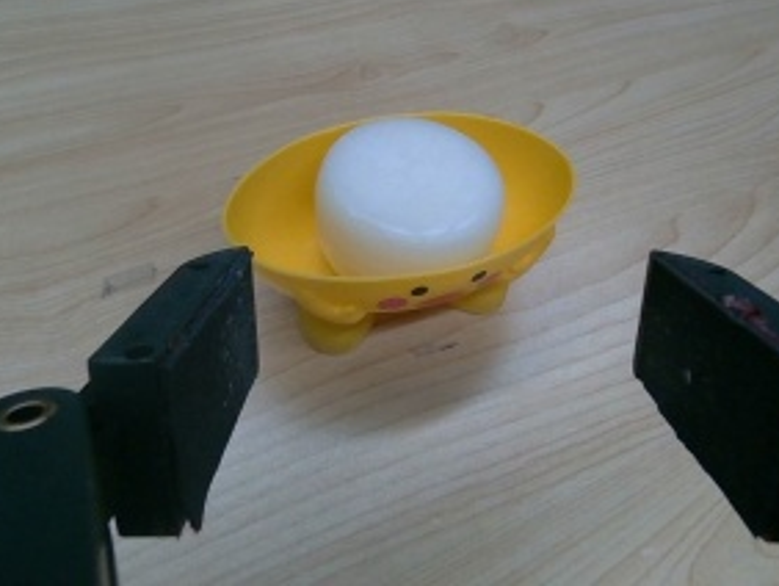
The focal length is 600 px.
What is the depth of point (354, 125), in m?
0.226
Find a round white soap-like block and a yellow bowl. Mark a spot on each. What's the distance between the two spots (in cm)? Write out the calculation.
Round white soap-like block: pixel (407, 181), depth ≈ 19.7 cm
Yellow bowl: pixel (269, 216), depth ≈ 21.3 cm
Gap in the image plane ≈ 5.0 cm
Depth gap = 21.3 − 19.7 = 1.6 cm
Straight-line distance = √(gap in the image plane² + depth gap²) = √(5.0² + 1.6²) = 5.2 cm
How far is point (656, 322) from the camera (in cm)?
9.5
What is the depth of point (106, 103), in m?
0.305
